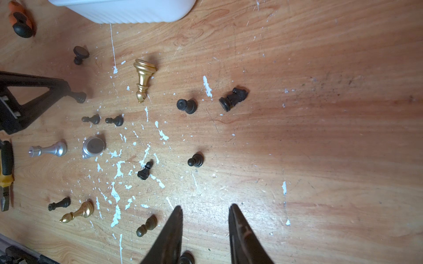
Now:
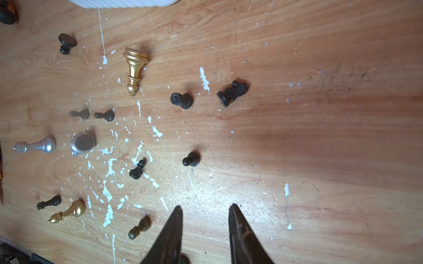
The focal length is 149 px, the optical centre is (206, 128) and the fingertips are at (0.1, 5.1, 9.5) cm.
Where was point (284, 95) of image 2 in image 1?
[280, 101]
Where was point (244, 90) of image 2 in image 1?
[243, 96]
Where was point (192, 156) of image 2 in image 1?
[196, 157]
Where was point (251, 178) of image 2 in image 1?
[251, 177]
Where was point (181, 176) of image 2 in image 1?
[186, 176]
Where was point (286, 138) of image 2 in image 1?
[283, 140]
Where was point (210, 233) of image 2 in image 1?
[214, 230]
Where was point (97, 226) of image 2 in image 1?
[105, 226]
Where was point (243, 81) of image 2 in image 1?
[242, 88]
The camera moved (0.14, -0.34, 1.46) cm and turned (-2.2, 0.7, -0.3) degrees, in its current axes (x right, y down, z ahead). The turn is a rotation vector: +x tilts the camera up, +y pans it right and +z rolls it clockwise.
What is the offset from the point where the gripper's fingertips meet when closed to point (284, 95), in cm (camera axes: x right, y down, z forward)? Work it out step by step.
In image 1: (280, 101)
Lens distortion: small
Without the rotation = (280, 101) rotated by (2.2, -0.7, 0.3) degrees = (278, 96)
Disparity in x = 278 - 284 = -6 px, too small to triangulate
Depth by eye ≈ 14.6 cm
Right of the camera ≈ 7.7 cm
Down from the camera ≈ -3.0 cm
From the fingertips = (right, down, depth) - fingertips = (7.7, -3.0, 14.6) - (0.1, 5.1, 9.5) = (7.6, -8.1, 5.1) cm
Between the fingers? no
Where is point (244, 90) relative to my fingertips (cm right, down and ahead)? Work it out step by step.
In image 1: (243, 96)
Lens distortion: small
Without the rotation = (243, 96) rotated by (2.2, -0.7, 0.3) degrees = (242, 90)
Disparity in x = 242 - 244 = -2 px, too small to triangulate
Depth by eye ≈ 15.4 cm
Right of the camera ≈ 3.9 cm
Down from the camera ≈ -3.7 cm
From the fingertips = (right, down, depth) - fingertips = (3.9, -3.7, 15.4) - (0.1, 5.1, 9.5) = (3.8, -8.8, 5.9) cm
Between the fingers? no
